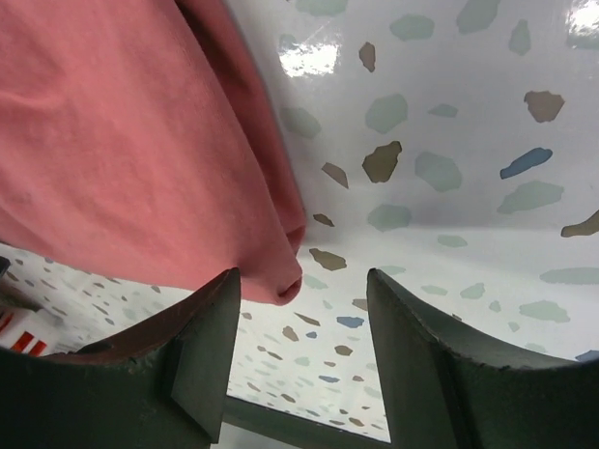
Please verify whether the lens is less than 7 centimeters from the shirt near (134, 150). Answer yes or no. No.
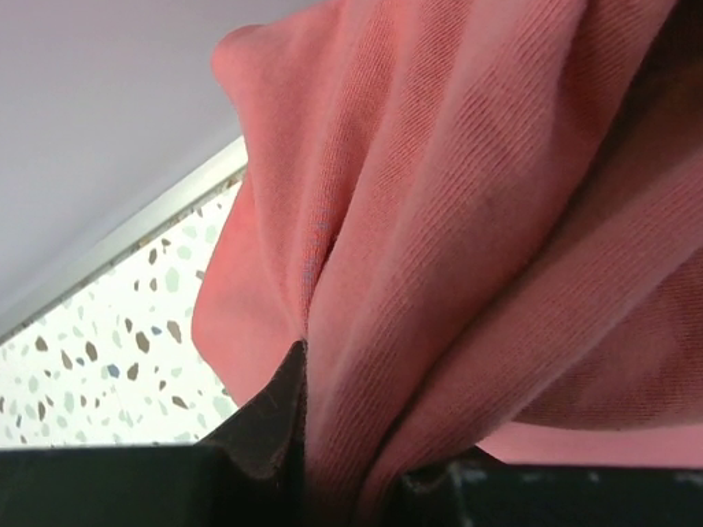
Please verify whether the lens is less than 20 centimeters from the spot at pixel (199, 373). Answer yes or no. No.
